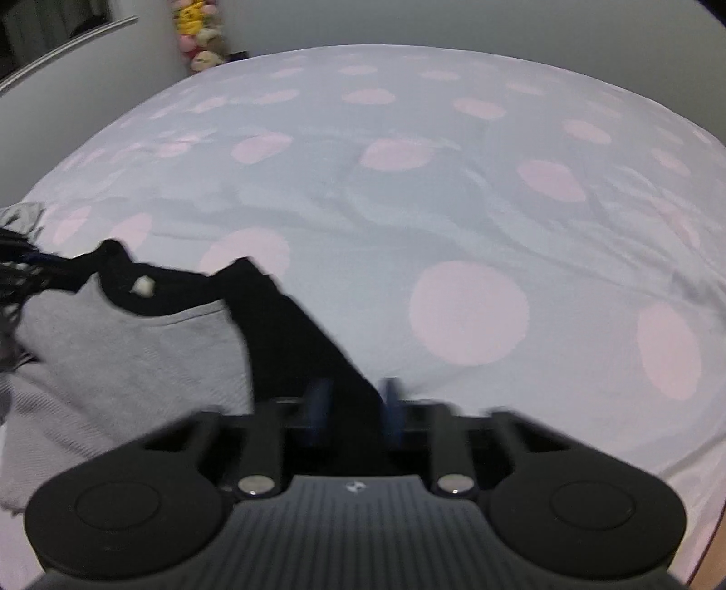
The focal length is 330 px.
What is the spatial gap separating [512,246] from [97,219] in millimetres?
384

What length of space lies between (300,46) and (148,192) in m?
1.74

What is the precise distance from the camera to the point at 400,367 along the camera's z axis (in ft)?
0.50

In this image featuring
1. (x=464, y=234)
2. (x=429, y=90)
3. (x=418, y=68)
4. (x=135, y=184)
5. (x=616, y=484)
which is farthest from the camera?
(x=418, y=68)

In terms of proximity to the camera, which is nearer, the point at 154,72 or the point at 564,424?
the point at 564,424

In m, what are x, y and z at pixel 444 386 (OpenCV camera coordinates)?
(0.039, 0.038, 0.145)

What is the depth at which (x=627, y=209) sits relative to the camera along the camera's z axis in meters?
0.20

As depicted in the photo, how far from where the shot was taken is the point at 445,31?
114.9 cm

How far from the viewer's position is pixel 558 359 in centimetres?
14.5

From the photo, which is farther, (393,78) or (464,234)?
(393,78)

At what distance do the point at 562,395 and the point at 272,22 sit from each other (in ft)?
6.82

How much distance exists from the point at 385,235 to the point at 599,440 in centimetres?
16.6

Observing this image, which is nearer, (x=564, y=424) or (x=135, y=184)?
(x=564, y=424)

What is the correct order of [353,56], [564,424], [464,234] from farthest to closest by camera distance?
[353,56], [464,234], [564,424]

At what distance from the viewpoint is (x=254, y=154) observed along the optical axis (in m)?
0.29

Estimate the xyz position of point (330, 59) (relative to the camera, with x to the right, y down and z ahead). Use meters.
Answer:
(-0.054, -0.508, 0.571)

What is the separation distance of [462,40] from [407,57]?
103.0cm

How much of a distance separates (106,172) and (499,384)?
525 mm

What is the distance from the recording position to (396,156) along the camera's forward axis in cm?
26.4

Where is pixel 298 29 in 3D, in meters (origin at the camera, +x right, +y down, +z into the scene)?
(-0.314, -1.470, 1.362)

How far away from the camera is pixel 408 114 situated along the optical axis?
12.91 inches

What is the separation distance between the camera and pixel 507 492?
51 millimetres

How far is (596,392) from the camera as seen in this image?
0.13m
